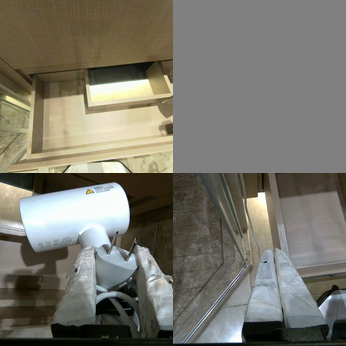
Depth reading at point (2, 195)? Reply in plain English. The camera is 727 millimeters from point (2, 195).
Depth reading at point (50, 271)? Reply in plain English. The camera is 562 millimeters from point (50, 271).
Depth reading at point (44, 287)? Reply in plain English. The camera is 559 millimeters from point (44, 287).
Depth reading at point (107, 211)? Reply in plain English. The camera is 179 millimeters from point (107, 211).
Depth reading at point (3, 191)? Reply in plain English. The camera is 727 millimeters from point (3, 191).
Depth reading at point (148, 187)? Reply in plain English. The camera is 387 millimeters from point (148, 187).
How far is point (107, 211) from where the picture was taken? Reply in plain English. 179 millimeters.
